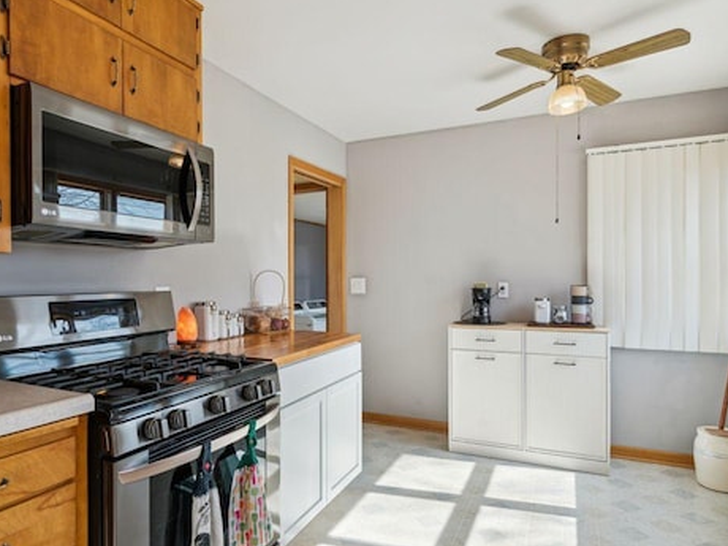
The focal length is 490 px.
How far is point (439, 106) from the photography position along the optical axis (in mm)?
3541

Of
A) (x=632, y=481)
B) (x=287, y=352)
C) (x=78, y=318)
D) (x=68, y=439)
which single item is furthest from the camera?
(x=632, y=481)

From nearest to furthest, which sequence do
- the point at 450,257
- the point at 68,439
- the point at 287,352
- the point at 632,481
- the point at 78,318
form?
the point at 68,439 → the point at 78,318 → the point at 287,352 → the point at 632,481 → the point at 450,257

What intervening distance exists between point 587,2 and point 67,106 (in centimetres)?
214

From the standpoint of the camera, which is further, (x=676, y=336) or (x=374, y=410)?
(x=374, y=410)

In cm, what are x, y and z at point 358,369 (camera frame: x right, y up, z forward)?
(-4, -58, 297)

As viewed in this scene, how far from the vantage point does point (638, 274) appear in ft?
11.4

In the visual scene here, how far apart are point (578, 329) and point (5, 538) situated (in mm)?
3152

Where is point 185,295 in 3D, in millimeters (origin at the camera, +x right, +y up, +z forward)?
(-942, -117, 2549)

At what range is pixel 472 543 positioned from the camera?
2.36 m

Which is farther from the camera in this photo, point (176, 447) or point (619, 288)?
point (619, 288)

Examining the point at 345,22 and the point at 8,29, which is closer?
the point at 8,29

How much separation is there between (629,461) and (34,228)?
3.77m

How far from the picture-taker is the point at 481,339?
3.52 metres

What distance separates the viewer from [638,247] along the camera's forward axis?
11.4 ft

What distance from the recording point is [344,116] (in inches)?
146

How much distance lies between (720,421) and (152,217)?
11.4 ft

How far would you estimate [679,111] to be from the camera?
3455 mm

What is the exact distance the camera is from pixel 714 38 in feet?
8.61

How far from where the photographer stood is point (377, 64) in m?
2.80

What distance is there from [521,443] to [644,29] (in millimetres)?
2540

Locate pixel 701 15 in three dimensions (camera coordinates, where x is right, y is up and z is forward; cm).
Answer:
(155, 119, 238)

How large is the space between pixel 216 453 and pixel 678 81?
11.2 ft
